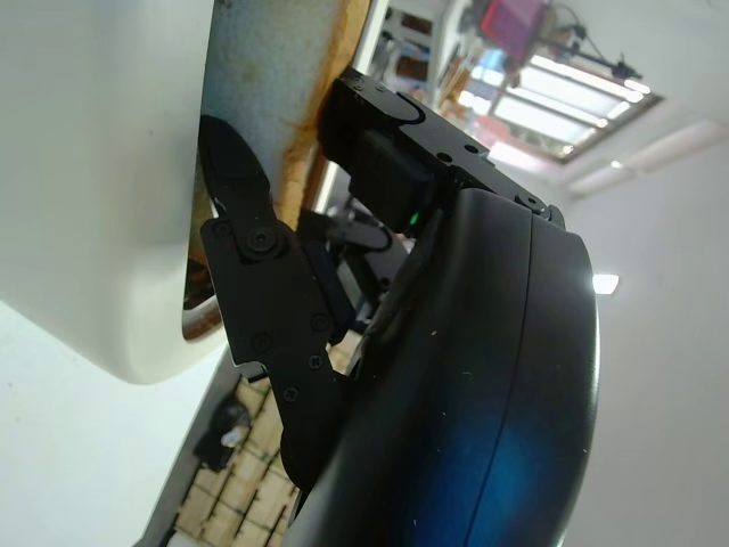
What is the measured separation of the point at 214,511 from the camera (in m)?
2.862

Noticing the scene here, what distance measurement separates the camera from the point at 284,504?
106.34 inches

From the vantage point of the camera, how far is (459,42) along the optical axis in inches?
47.89

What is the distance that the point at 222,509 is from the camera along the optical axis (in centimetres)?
284.7

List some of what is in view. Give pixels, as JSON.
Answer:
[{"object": "toaster wall", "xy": [92, 170]}]
